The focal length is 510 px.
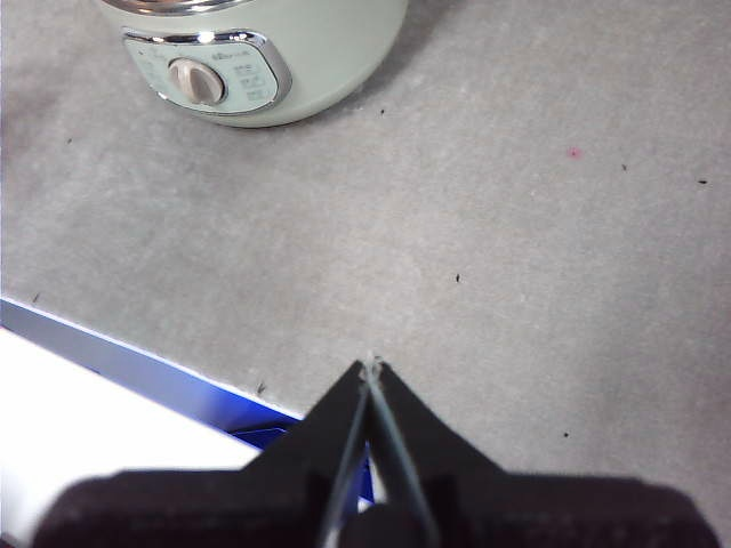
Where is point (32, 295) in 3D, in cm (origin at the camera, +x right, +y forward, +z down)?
(-28.1, 42.6, 1.9)

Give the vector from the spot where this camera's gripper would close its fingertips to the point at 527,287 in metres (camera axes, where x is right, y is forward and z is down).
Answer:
(0.106, 0.226, -0.016)

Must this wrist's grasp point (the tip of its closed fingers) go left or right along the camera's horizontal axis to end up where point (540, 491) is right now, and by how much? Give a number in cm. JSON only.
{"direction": "right", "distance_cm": 1.8}

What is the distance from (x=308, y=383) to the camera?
0.362 m

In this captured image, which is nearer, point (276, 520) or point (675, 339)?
point (276, 520)

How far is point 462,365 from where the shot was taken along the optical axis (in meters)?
0.348

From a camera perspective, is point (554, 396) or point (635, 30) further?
point (635, 30)

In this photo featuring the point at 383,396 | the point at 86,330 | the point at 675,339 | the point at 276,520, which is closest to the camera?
the point at 276,520

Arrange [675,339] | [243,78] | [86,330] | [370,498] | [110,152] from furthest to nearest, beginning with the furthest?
[110,152] → [86,330] → [243,78] → [675,339] → [370,498]

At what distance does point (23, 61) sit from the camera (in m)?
0.534

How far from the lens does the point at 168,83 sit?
368 mm

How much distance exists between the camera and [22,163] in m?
0.481

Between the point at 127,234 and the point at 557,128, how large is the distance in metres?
0.359

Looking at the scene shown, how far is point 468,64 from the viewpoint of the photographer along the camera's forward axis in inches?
17.21

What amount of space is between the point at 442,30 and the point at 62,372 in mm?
423

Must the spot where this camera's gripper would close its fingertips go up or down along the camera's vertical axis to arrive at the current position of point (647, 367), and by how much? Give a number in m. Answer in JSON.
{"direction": "down", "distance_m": 0.034}

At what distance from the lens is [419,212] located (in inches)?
15.56

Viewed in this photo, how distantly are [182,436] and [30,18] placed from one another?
1.633ft

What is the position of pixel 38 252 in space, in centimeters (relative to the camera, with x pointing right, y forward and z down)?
(-28.6, 44.0, -1.7)

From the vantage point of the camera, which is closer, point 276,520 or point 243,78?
point 276,520

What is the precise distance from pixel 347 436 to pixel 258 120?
358 millimetres

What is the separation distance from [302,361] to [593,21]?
0.366 metres

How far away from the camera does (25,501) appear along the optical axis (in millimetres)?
365

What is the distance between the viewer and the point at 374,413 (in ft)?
0.365

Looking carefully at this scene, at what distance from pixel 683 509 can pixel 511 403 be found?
29.0 cm

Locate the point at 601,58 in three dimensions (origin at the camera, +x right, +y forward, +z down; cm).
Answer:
(18.2, 41.6, -17.2)

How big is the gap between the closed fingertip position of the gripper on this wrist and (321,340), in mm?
242
